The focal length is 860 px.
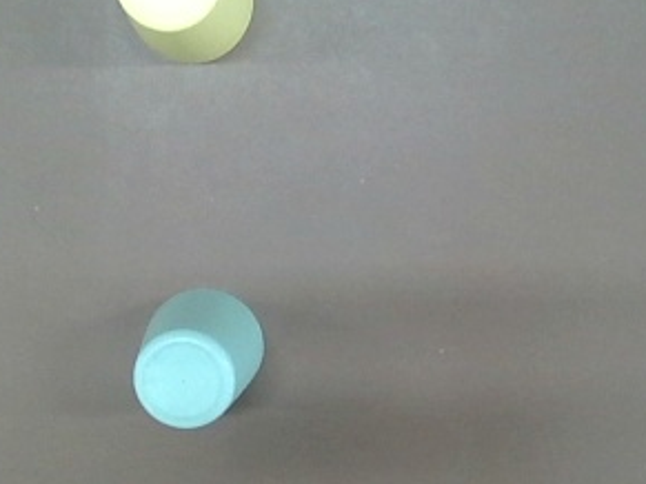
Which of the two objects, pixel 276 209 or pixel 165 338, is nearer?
pixel 165 338

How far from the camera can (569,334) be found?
548 millimetres

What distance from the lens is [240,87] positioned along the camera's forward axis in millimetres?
531

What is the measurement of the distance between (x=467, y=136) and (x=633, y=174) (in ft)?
0.35

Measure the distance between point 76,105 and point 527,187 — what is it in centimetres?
28.4

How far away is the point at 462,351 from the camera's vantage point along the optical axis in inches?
21.65

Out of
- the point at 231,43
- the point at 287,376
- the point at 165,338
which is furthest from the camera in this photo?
the point at 287,376

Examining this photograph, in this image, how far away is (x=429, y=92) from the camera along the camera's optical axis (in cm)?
53.1

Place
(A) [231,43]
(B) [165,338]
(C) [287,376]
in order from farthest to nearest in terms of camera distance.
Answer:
1. (C) [287,376]
2. (A) [231,43]
3. (B) [165,338]

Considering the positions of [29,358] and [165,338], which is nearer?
[165,338]

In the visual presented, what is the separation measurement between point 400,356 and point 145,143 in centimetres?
21.0

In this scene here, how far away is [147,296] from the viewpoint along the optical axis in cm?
54.6

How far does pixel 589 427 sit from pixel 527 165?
17.4cm

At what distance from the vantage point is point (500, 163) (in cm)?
53.6

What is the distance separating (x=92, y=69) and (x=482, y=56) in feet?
0.78

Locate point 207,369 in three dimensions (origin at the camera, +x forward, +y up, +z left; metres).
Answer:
(0.467, -0.070, 0.063)

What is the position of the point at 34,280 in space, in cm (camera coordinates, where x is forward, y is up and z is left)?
(54.4, -2.5, 18.5)

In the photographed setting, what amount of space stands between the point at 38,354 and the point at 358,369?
20.8 centimetres

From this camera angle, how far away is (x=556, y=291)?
0.55 m

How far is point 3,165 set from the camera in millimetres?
536

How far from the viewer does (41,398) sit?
0.55 metres

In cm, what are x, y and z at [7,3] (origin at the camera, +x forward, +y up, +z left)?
(52.4, 14.6, 19.4)

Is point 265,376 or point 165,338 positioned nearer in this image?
point 165,338
